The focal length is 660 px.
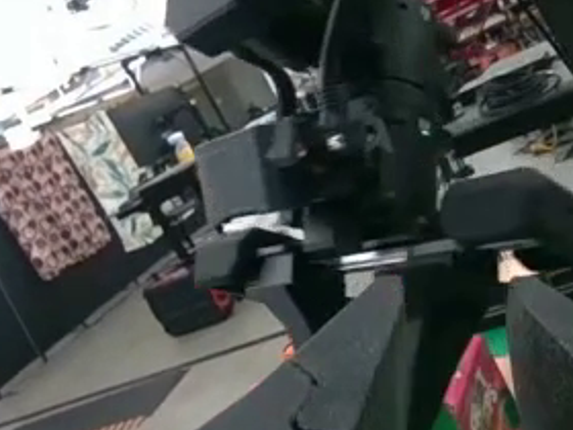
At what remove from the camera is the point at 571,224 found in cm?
22.6

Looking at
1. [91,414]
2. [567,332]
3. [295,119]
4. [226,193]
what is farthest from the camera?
[91,414]

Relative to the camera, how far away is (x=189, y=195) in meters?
5.020

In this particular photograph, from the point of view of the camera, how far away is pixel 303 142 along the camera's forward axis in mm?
239

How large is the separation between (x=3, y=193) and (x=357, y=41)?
606.3 centimetres

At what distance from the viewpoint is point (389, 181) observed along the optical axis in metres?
0.271

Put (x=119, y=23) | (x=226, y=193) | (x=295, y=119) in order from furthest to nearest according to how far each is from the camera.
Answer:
(x=119, y=23)
(x=226, y=193)
(x=295, y=119)

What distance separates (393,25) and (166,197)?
447.8 cm

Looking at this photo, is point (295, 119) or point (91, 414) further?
point (91, 414)

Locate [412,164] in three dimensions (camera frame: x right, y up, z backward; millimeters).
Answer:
(54, 22, -280)

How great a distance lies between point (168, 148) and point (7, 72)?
1958mm

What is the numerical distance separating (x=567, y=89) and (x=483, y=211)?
907 mm

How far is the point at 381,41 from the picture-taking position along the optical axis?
29.3 centimetres

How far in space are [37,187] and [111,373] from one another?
2201 millimetres

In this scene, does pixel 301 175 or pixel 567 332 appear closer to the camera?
pixel 567 332

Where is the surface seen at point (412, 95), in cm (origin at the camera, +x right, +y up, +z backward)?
(5.7, 5.4, -29.0)

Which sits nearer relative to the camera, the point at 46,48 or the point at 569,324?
the point at 569,324

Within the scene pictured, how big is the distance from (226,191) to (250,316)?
3.983 m

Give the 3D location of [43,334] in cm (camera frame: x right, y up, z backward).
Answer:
(-194.2, -97.2, -584.8)

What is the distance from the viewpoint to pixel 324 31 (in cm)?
27.3

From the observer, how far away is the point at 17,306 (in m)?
5.770

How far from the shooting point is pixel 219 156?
263 millimetres

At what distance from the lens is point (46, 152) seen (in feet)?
20.176
